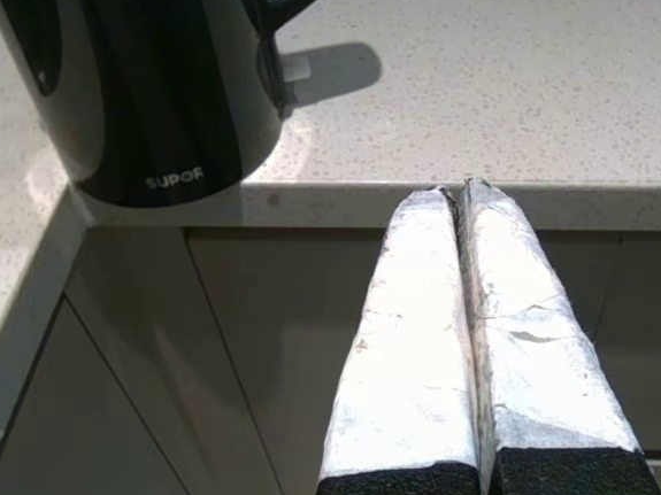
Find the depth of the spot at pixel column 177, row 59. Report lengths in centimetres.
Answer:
It's roughly 37.6 centimetres from the lens.
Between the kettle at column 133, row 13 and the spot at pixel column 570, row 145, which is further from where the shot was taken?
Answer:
Probably the spot at pixel column 570, row 145.
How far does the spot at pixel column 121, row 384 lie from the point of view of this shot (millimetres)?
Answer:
586 millimetres from the camera.
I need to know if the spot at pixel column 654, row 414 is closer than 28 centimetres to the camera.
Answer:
No
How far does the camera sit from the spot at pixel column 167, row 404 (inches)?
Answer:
Maybe 27.1 inches.
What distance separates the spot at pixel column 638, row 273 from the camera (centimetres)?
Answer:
Looks like 50.4 centimetres.
